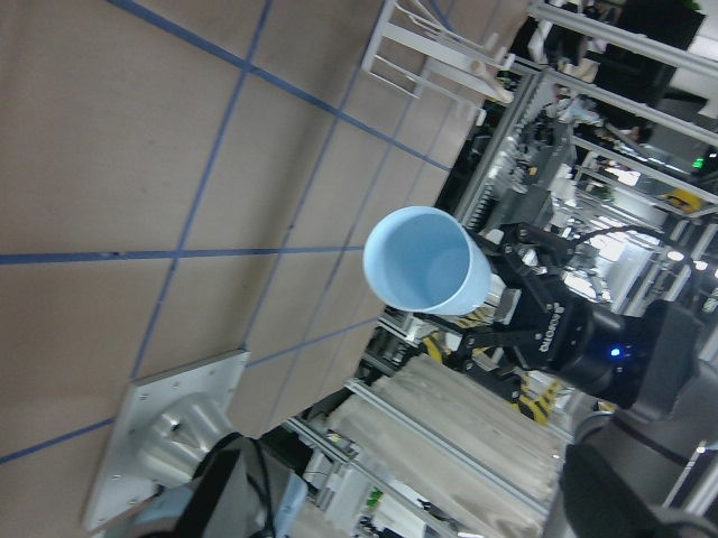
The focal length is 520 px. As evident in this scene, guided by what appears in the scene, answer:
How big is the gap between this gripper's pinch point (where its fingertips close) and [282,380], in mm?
1051

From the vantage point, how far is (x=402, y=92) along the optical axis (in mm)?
944

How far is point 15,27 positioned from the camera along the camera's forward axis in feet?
1.214

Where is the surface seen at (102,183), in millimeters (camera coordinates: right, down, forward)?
(-250, -85, 501)

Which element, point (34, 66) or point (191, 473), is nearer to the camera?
point (34, 66)

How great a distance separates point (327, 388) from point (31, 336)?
1.040 m

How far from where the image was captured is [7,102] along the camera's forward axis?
1.281ft

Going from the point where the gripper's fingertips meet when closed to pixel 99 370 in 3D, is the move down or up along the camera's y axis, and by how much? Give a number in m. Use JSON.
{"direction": "down", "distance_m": 0.063}

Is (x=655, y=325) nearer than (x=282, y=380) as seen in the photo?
Yes

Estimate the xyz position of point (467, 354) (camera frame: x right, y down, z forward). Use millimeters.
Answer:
(87, 69, 430)

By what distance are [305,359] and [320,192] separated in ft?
1.653

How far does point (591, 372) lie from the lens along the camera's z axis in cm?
42.4

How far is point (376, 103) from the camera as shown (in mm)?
884

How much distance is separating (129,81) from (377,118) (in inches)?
20.20

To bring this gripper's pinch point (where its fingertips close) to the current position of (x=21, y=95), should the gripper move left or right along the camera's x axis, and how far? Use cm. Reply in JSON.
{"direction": "left", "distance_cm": 27.4}

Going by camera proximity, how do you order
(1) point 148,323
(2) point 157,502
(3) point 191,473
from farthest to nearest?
(3) point 191,473 → (1) point 148,323 → (2) point 157,502

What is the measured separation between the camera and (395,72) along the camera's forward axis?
2.904 ft

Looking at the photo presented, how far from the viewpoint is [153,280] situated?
633 mm

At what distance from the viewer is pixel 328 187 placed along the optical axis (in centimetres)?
89.2

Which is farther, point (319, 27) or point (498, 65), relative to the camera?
point (498, 65)

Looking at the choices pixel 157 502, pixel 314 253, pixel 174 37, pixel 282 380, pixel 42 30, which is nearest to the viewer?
pixel 42 30

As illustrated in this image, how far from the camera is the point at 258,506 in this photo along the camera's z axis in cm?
68.8

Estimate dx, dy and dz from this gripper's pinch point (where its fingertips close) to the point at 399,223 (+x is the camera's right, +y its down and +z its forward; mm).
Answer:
(19, -97, 268)

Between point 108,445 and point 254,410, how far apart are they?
42.5 centimetres

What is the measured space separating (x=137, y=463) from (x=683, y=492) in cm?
70.6

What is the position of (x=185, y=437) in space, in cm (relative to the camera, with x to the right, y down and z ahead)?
(-26.2, 24.8, 77.4)

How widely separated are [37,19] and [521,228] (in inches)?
16.18
